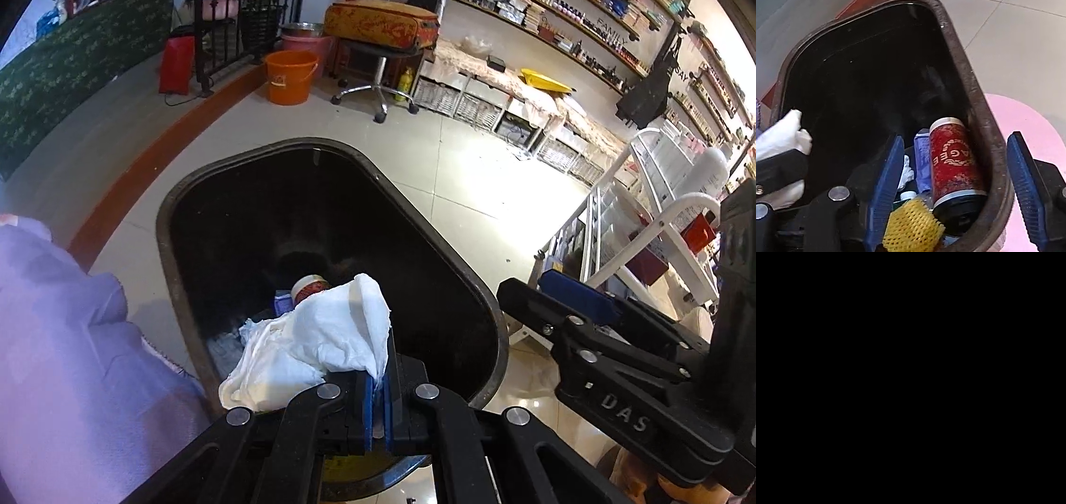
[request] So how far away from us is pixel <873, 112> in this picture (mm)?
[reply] Around 457 millimetres
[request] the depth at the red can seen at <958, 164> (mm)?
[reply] Around 378 millimetres
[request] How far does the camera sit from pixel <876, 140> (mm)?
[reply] Around 503 millimetres
